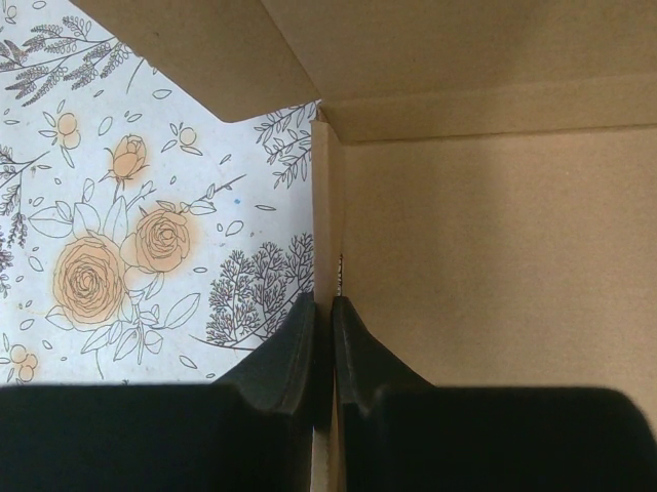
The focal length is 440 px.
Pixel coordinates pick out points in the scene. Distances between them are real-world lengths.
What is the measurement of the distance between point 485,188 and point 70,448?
5.41 inches

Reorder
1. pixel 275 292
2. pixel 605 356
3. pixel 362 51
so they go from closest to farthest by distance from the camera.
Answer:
pixel 362 51, pixel 605 356, pixel 275 292

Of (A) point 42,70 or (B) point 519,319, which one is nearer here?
(B) point 519,319

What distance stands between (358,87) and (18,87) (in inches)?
6.97

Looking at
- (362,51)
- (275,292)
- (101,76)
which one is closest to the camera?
(362,51)

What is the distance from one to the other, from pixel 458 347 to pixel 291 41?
10.6 centimetres

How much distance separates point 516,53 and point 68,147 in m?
0.187

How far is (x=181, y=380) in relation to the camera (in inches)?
6.96

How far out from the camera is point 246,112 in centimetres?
14.7

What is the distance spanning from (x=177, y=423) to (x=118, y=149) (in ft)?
0.609

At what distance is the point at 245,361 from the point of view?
0.298ft

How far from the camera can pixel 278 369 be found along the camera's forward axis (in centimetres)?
8.5

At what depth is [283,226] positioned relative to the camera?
6.61 inches

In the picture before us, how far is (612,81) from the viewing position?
0.391 feet

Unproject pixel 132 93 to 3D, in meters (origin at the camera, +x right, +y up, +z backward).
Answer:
(-0.084, 0.066, -0.191)

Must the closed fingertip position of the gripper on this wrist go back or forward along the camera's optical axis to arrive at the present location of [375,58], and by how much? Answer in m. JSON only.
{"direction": "back", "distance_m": 0.035}

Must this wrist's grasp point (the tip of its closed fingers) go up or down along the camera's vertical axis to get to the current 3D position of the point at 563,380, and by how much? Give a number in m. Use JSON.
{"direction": "down", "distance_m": 0.022}

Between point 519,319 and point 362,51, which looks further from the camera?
point 519,319

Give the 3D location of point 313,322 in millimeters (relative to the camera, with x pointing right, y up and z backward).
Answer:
(-4, -22, -126)

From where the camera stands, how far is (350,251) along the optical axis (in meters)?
0.156

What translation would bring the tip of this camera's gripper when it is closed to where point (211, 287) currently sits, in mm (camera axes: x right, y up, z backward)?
(-46, 4, -26)

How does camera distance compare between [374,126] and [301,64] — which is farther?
[374,126]

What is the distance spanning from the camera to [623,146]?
134 millimetres

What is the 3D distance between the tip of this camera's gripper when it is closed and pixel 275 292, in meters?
0.027

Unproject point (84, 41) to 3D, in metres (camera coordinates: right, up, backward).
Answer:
(-0.110, 0.092, -0.200)

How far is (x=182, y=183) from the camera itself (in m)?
0.181

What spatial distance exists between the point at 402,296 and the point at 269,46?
0.088 meters
